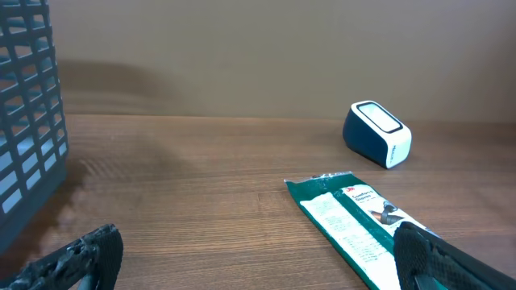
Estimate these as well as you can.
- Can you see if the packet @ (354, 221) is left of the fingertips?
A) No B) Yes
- A)
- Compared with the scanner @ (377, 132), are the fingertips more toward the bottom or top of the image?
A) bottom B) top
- A)
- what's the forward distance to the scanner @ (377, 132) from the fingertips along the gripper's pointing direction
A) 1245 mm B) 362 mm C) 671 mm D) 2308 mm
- B)
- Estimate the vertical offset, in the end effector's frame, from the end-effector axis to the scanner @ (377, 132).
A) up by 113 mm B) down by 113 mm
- B)
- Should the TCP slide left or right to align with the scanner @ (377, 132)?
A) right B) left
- A)
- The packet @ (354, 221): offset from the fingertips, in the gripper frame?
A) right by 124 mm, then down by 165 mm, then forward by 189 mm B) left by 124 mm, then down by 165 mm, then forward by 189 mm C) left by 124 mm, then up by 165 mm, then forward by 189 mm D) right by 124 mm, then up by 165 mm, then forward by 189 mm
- A)
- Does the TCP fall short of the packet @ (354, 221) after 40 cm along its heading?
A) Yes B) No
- B)
